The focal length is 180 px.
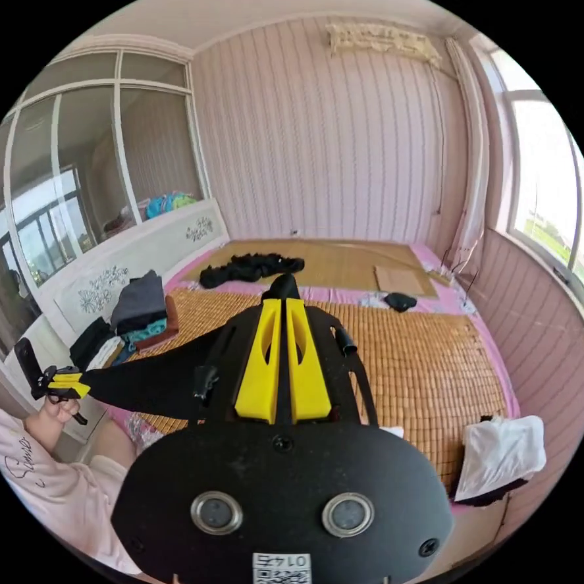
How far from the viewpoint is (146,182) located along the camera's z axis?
67.38 inches

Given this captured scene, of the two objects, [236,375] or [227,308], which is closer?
[236,375]

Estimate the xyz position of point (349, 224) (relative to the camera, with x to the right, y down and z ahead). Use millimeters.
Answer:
(544, -635, 1638)

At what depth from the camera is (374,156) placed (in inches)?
48.37

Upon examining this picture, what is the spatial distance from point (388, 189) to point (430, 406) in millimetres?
1615

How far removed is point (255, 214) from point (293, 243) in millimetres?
555

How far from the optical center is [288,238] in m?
1.807

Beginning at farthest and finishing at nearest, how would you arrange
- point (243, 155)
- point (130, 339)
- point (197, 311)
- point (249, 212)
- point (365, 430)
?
point (249, 212), point (243, 155), point (197, 311), point (130, 339), point (365, 430)

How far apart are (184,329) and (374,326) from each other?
36.73 inches

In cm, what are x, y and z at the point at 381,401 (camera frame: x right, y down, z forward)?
(29.3, 34.8, 49.0)

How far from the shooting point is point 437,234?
1.409 m

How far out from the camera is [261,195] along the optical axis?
5.510 ft

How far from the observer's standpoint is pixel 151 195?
5.948 ft

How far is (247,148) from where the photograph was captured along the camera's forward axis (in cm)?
141.0

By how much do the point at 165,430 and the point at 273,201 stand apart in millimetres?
1876

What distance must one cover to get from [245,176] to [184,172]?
0.755 metres

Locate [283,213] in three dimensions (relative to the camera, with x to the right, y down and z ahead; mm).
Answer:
(-80, -782, 1745)

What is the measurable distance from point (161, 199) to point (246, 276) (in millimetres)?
1246

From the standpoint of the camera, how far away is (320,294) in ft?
3.283

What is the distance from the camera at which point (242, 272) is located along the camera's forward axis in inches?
47.44

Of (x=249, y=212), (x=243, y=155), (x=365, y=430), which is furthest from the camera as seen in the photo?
(x=249, y=212)

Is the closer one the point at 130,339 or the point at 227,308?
the point at 130,339
